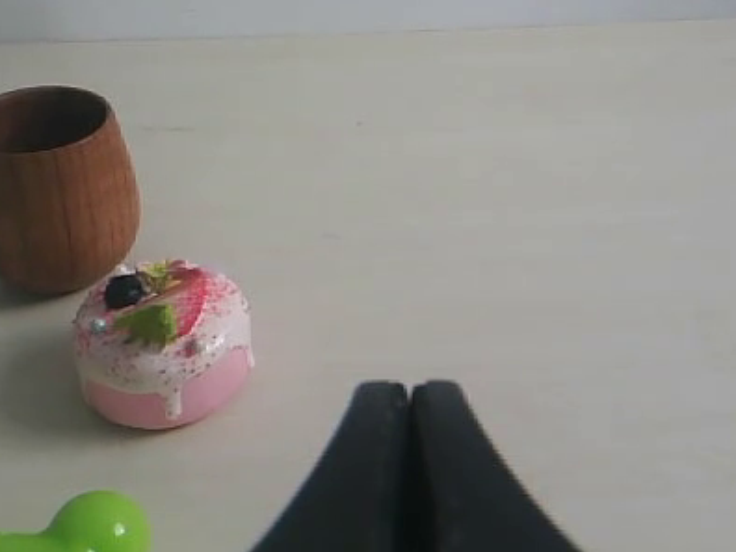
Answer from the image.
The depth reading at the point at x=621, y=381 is 38.4 centimetres.
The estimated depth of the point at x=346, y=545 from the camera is 8.1 centimetres.
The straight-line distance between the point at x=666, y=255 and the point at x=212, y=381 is 23.7 centimetres.
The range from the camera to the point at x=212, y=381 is 35.6 centimetres.
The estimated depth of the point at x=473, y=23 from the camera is 68.7 centimetres.
